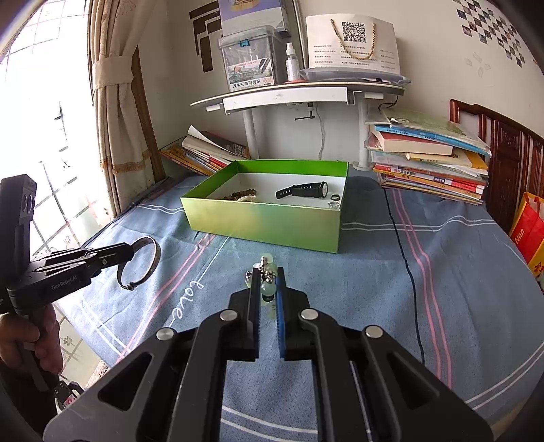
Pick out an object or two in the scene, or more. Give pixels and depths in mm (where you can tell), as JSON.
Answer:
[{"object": "watch", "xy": [306, 190], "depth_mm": 431}, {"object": "green box", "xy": [265, 221], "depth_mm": 306}, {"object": "beads", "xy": [237, 196]}]

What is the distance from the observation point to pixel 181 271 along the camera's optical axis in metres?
0.30

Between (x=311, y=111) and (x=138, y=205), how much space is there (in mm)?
592

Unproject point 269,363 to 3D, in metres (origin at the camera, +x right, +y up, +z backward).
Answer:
(0.000, -0.140, -0.171)

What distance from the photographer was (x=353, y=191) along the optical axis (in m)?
0.43

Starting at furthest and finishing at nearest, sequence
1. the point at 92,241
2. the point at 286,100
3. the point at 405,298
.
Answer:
the point at 92,241, the point at 286,100, the point at 405,298

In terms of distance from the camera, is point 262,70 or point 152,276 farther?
point 262,70

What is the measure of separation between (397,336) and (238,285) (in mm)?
207

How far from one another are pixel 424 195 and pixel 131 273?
2.006 ft

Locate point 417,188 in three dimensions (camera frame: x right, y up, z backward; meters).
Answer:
(0.337, 0.073, -0.386)

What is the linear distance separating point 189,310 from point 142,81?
0.69 m

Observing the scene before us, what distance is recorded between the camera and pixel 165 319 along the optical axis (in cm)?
22.3

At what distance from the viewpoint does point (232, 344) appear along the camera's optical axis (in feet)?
0.21

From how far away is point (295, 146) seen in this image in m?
0.67

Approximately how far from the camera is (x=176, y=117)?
0.68m

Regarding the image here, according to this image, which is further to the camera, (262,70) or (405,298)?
(262,70)

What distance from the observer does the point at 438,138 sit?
29.4 centimetres

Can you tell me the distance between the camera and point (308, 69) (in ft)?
1.12
